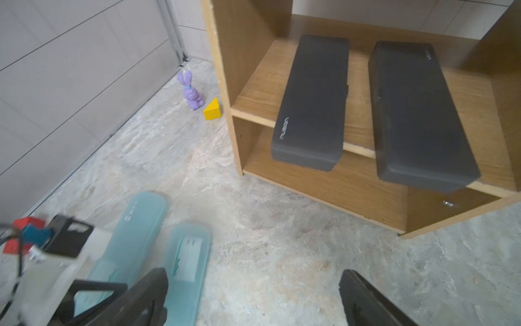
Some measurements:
Question: Which way is the teal case located at (x=120, y=264) from the gripper, left or right? Reply in plain English.
Answer: left

Question: What's the approach distance from the fingertips to the teal case located at (x=120, y=264)? Use centimetres. Reply in plain English.
Answer: Roughly 15.3 centimeters.

